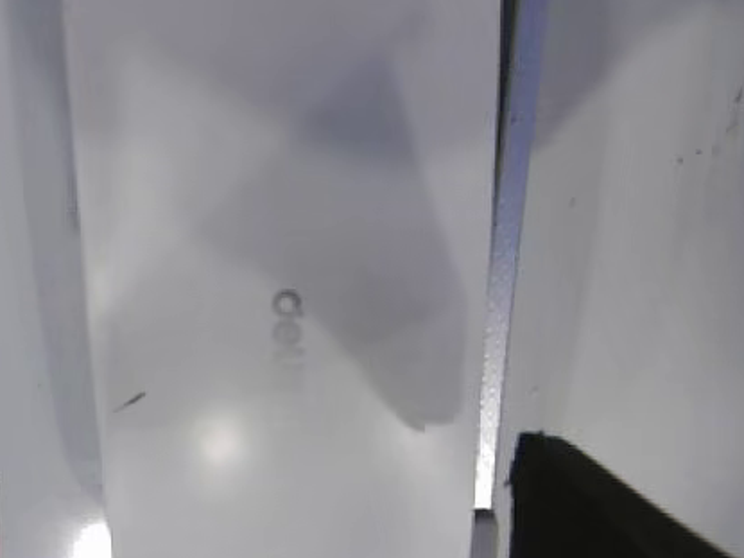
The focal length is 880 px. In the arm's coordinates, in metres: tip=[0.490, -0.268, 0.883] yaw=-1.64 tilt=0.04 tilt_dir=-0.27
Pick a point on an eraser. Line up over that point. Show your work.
Eraser: at (280, 287)
Where the gripper would land: (244, 401)
Gap right in the picture ≈ 0.006 m
Gap up in the picture ≈ 0.019 m
Picture right, in the arm's axes = (cos(yaw), sin(yaw)) = (cos(-1.64), sin(-1.64)) = (-0.069, -0.998)
Picture up, in the arm's axes = (-sin(yaw), cos(yaw)) = (0.998, -0.069)
Move = gap right × picture right + gap up × picture up = 0.006 × (-0.069, -0.998) + 0.019 × (0.998, -0.069) = (0.019, -0.007) m
Target = tip + move = (0.490, -0.268) + (0.019, -0.007) = (0.509, -0.275) m
Length of the move = √(0.019² + (-0.007)²) = 0.02025 m
Lined up already (within 0.02 m)? 0.02025 ≥ 0.02, so no
